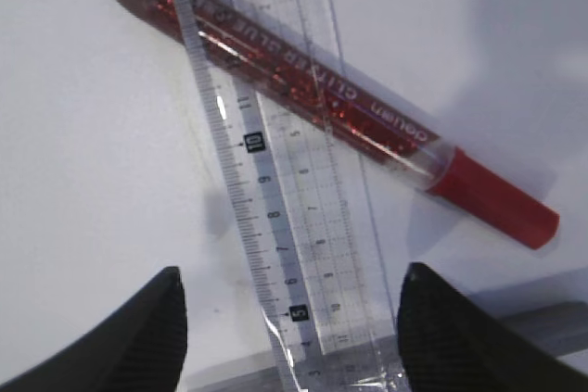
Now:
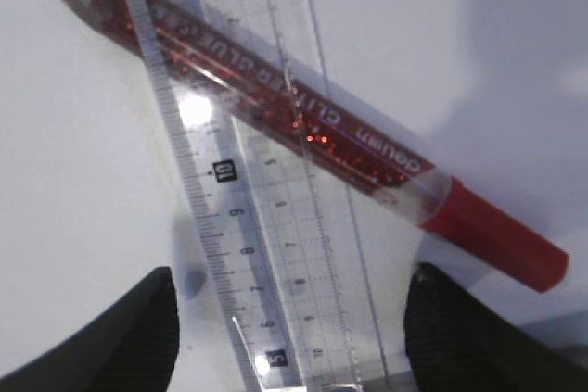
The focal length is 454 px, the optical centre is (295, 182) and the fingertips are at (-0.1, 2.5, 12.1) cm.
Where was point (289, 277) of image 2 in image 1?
[310, 238]
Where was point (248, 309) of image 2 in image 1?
[273, 267]
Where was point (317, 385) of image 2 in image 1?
[335, 337]
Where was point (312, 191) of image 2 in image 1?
[331, 159]
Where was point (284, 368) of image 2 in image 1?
[305, 322]
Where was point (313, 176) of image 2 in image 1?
[333, 146]
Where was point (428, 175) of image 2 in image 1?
[434, 145]
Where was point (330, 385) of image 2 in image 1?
[347, 338]
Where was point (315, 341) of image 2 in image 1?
[334, 296]
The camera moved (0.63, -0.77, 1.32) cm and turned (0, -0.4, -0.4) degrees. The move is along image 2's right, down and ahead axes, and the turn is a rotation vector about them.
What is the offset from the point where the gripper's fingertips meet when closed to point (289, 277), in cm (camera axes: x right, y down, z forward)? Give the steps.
In image 1: (310, 238)
Lens distortion: small
Without the rotation = (310, 238) rotated by (0, 0.4, 0.4) degrees = (313, 238)
Shift in y = 238 - 277 = -39 px
Pixels from centre = 238 - 182 = 56 px
Depth = (focal length * move down - pixels from centre * move ahead) / shift = (454 * (-0.77) - 56 * 1.32) / (-39) = (-349.58 - 73.92) / (-39) = -423.5 / (-39) = 10.9 cm
Right of the camera = (x - centre x) * depth / focal length = (289 - 295) * 10.9 / 454 = -0.1 cm
Down from the camera = (y - centre y) * depth / focal length = (277 - 182) * 10.9 / 454 = 2.3 cm
From the fingertips = (right, down, depth) - fingertips = (-0.1, 2.3, 10.9) - (-0.1, 2.5, 12.1) = (0.0, -0.2, -1.2) cm
Between the fingers? yes
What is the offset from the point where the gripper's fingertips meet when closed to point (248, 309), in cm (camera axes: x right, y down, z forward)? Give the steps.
In image 1: (273, 267)
Lens distortion: small
Without the rotation = (273, 267) rotated by (0, 0.4, 0.4) degrees = (276, 267)
Shift in y = 267 - 309 = -42 px
Pixels from centre = 267 - 182 = 85 px
Depth = (focal length * move down - pixels from centre * move ahead) / shift = (454 * (-0.77) - 85 * 1.32) / (-42) = (-349.58 - 112.2) / (-42) = -461.78 / (-42) = 11.0 cm
Right of the camera = (x - centre x) * depth / focal length = (248 - 295) * 11.0 / 454 = -1.1 cm
Down from the camera = (y - centre y) * depth / focal length = (309 - 182) * 11.0 / 454 = 3.1 cm
From the fingertips = (right, down, depth) - fingertips = (-1.1, 3.1, 11.0) - (-0.1, 2.5, 12.1) = (-1.0, 0.6, -1.1) cm
Between the fingers? yes
